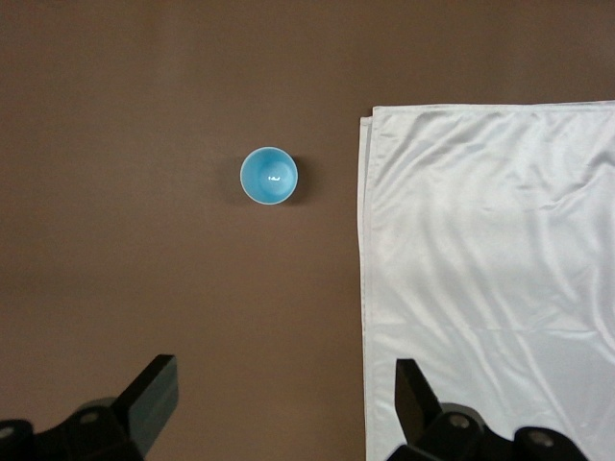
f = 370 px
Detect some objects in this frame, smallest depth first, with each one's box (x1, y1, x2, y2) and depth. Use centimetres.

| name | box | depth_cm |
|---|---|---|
| white satin cloth | [358, 102, 615, 461] | 57.3 |
| blue cup | [240, 147, 298, 205] | 57.6 |

